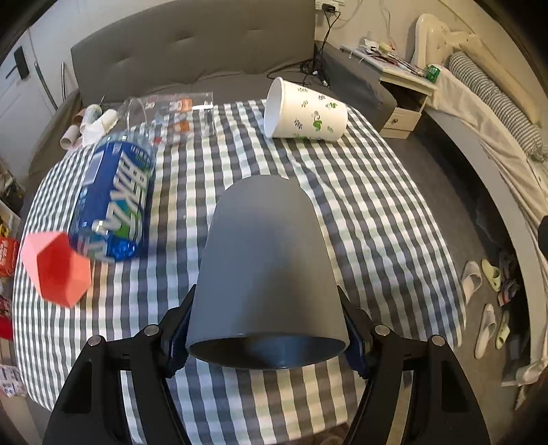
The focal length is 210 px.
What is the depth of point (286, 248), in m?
0.083
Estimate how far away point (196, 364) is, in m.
0.127
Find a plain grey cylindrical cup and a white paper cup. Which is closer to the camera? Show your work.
Plain grey cylindrical cup: pixel (267, 308), depth ~ 6.5 cm
White paper cup: pixel (295, 110), depth ~ 17.8 cm
Depths: 6.5 < 17.8
Closer: plain grey cylindrical cup
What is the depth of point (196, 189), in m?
0.195
